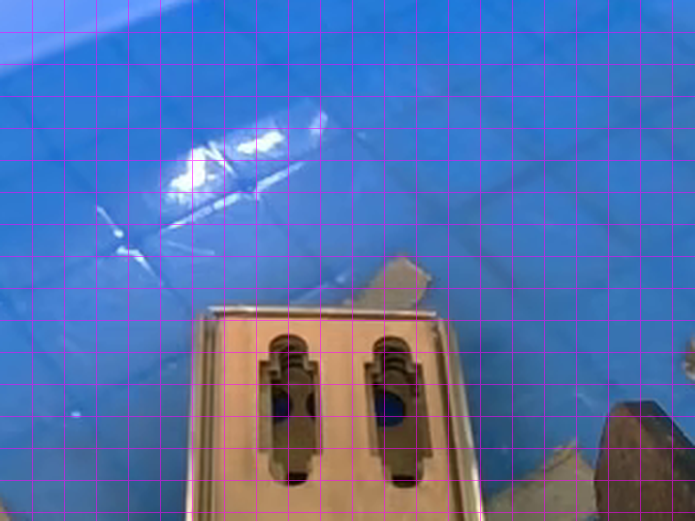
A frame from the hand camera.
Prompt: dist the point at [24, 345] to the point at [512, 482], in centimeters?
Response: 11.1

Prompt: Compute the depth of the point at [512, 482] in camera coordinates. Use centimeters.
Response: 21.9

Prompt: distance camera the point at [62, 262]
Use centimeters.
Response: 24.2

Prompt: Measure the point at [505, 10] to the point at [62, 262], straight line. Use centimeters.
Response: 16.4

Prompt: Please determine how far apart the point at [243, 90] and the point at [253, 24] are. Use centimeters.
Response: 2.9

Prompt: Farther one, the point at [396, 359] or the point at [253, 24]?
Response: point at [253, 24]

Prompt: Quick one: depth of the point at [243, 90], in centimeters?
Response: 29.2

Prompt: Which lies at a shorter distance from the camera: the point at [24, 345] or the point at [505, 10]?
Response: point at [24, 345]

